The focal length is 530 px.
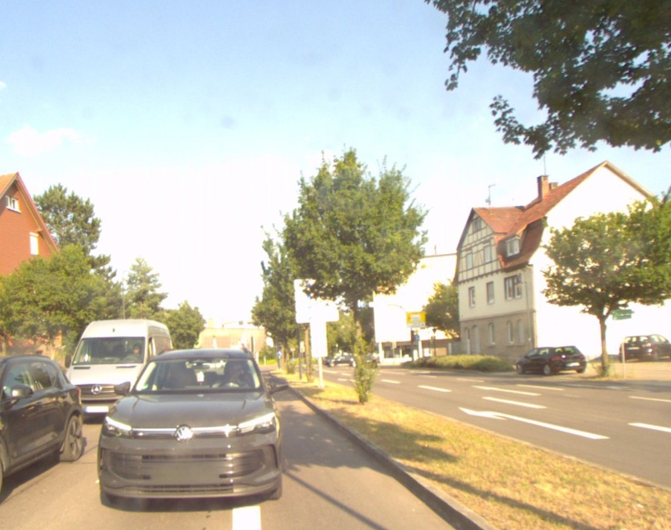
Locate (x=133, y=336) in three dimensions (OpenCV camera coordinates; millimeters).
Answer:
(-5186, 1753, 12516)

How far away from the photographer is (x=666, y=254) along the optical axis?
22.4 m

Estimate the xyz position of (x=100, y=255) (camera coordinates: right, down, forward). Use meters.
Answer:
(-19.57, -0.88, 41.20)

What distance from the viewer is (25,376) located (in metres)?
6.06

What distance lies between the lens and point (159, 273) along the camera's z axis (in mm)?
50541

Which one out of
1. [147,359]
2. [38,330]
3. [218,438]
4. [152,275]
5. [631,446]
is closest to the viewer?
[218,438]

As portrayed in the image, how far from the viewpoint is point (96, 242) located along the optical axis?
1666 inches

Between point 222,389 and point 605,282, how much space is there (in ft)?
81.8

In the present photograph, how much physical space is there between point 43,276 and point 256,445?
21495mm

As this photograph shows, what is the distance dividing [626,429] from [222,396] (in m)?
8.25

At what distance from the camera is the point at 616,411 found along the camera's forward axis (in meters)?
13.7

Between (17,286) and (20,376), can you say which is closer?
(20,376)

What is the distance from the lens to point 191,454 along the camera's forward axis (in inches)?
169

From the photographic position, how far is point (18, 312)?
2242cm

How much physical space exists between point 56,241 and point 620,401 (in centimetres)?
4168

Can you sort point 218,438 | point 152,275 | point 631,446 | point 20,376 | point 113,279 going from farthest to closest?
point 152,275, point 113,279, point 631,446, point 20,376, point 218,438

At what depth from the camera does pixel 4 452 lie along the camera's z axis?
4926 mm

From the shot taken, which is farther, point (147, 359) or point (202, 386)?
point (147, 359)

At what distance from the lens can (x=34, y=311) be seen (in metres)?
21.6

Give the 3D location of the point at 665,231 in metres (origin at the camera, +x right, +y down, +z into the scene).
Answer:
(11.91, -0.94, 23.09)

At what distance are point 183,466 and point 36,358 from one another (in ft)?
106

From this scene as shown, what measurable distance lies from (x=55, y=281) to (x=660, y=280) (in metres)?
24.3

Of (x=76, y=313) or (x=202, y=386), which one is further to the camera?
(x=76, y=313)
